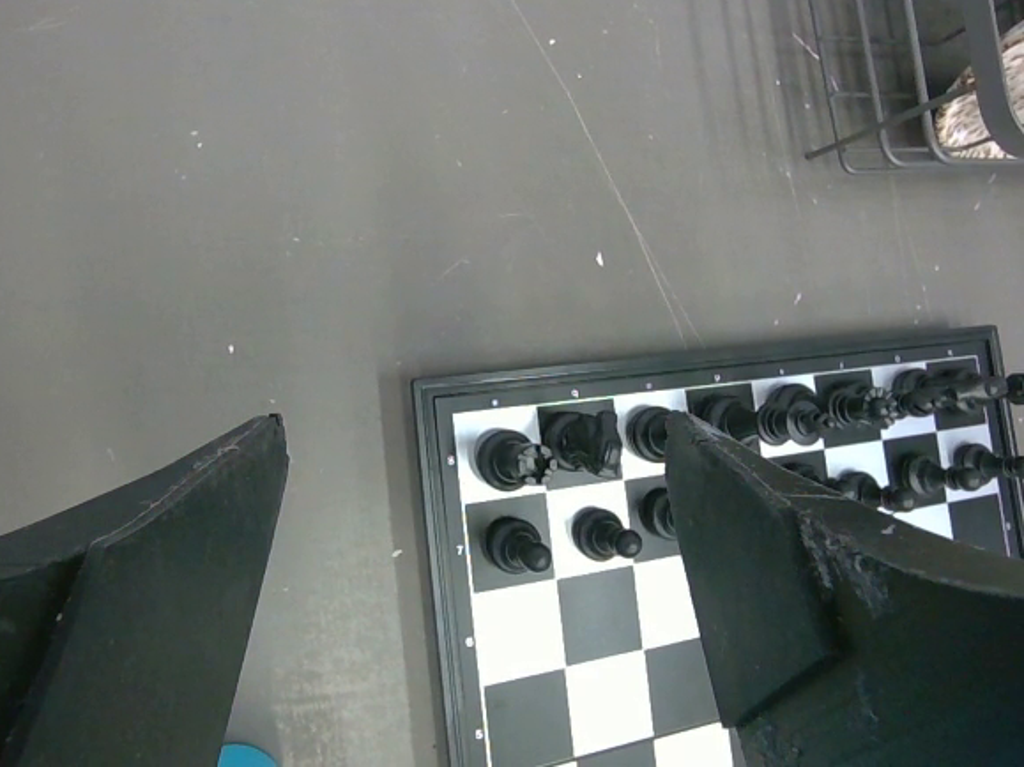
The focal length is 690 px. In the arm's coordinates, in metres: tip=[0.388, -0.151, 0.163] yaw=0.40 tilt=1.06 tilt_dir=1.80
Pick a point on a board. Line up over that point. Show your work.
Board: pixel (570, 665)
Spot straight below the gripper: (372, 445)
Error right in the image ≈ 0.079 m
Error up in the image ≈ -0.088 m
Image right, in the arm's axes = (cos(yaw), sin(yaw)) = (cos(0.40), sin(0.40)) = (0.921, 0.389)
Image up, in the arm's axes = (-sin(yaw), cos(yaw)) = (-0.389, 0.921)
Move = error right × image right + error up × image up = 0.079 × (0.921, 0.389) + (-0.088) × (-0.389, 0.921) = (0.107, -0.050) m
Target = tip + move = (0.388, -0.151) + (0.107, -0.050) = (0.495, -0.201) m
Length of the move = √(0.107² + (-0.050)²) = 0.118 m
Lined up before the move (within 0.02 m)? 0.118 ≥ 0.02, so no
